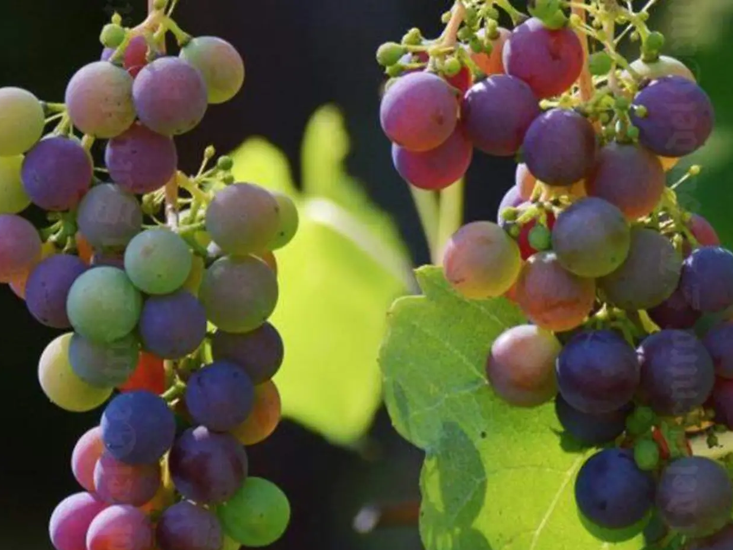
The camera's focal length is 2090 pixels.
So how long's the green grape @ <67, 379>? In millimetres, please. 13 mm.
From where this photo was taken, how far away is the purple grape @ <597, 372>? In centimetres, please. 34 cm.
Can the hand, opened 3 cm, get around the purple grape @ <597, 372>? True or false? True.
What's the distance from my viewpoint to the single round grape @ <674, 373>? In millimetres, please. 341 mm.
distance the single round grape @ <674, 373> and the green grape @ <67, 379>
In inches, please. 4 in.
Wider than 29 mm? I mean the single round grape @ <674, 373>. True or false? False.
